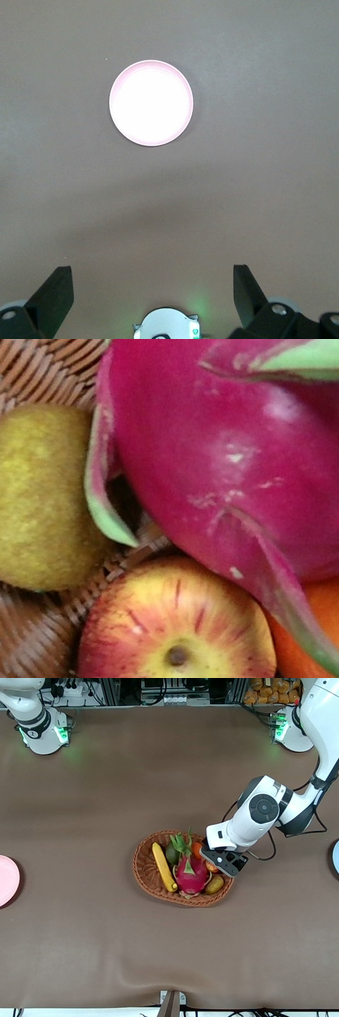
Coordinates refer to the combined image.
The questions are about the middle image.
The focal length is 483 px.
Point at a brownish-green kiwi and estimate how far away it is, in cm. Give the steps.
Position in the image: (35, 498)
Endpoints: (17, 407), (51, 590)
Size in the image = sqrt((51 - 17)^2 + (590 - 407)^2) = 186 px
Physical size ≈ 6.5 cm
Distance from the camera = focal length * physical size / size in the image = 483 * 6.5 / 186 = 16.9 cm
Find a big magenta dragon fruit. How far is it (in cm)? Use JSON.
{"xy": [272, 467], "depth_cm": 12.6}
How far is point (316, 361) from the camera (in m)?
0.113
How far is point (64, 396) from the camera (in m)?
0.208
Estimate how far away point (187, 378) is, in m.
0.129
